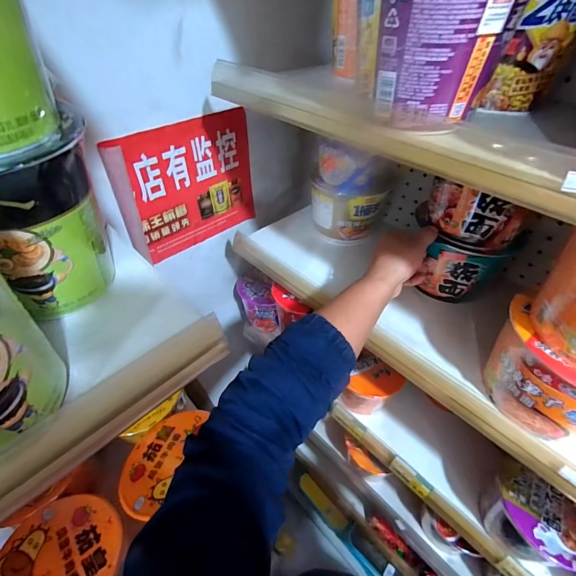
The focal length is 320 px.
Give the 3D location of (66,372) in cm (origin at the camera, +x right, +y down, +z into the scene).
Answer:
(-13.6, 5.2, 19.5)

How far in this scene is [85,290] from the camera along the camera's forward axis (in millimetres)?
226

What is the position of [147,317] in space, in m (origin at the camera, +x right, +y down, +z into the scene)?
(-0.102, 0.022, 0.231)

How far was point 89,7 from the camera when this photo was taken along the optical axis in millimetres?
337

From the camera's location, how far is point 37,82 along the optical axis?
0.148 metres

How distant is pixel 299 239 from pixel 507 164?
1.245 feet

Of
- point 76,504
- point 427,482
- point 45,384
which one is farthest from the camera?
point 427,482

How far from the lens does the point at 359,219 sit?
0.532m

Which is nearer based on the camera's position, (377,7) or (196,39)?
(377,7)

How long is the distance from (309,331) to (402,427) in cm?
37.8

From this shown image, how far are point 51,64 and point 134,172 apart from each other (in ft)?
0.475

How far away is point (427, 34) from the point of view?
0.737ft

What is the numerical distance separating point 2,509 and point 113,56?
44.7 cm

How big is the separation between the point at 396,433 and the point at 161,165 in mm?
606

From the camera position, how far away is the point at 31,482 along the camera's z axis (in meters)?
0.164

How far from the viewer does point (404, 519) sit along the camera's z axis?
2.085 ft

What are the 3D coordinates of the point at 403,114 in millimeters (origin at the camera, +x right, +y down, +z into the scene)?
(97, -146, 267)

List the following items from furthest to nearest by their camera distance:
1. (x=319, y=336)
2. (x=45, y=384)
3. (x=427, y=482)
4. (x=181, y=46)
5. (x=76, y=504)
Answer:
1. (x=427, y=482)
2. (x=181, y=46)
3. (x=76, y=504)
4. (x=319, y=336)
5. (x=45, y=384)

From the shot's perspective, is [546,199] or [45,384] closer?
[45,384]

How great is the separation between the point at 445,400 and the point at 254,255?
0.359 meters

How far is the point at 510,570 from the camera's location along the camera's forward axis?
44.5cm

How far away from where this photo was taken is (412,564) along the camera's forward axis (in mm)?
770

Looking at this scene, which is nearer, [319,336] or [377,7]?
[377,7]
